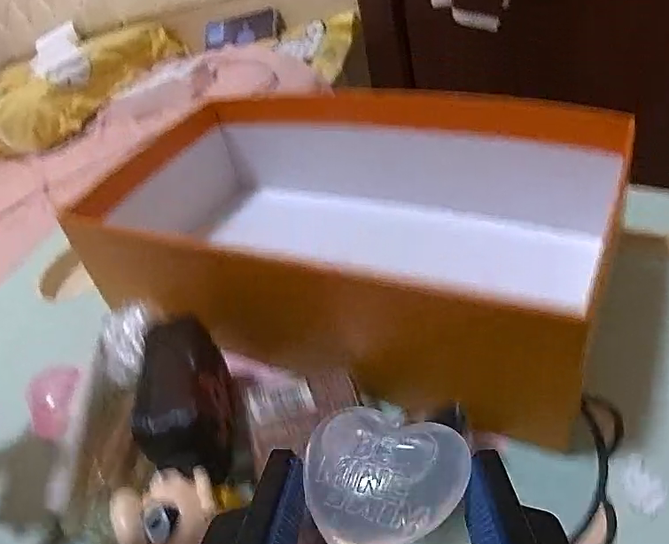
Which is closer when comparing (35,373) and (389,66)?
(35,373)

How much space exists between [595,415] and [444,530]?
7.1 centimetres

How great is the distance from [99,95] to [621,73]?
2.855 feet

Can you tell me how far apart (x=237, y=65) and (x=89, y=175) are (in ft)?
0.970

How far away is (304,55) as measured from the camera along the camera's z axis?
819 millimetres

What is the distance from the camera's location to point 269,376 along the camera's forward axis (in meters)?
0.225

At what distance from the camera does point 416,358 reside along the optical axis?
173 millimetres

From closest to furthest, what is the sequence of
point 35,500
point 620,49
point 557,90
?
point 35,500
point 620,49
point 557,90

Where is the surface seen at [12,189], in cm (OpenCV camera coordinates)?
(-50.9, -14.2, 75.0)

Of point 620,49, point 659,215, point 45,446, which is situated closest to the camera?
point 45,446

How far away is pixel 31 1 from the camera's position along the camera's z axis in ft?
3.520

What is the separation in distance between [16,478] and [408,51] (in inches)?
33.16

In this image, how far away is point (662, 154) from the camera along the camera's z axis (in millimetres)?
772

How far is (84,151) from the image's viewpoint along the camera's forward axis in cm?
75.9

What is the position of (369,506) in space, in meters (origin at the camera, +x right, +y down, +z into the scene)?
(0.007, 0.053, 0.116)

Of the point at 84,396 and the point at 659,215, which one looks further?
the point at 659,215

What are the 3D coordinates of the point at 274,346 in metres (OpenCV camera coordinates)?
(-0.024, 0.029, 0.213)

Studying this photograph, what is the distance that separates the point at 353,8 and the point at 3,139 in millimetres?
655

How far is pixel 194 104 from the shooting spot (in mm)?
742

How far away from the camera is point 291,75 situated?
30.22 inches

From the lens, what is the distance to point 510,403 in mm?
165

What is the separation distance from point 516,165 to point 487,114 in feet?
0.095

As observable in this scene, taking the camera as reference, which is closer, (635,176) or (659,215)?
(659,215)
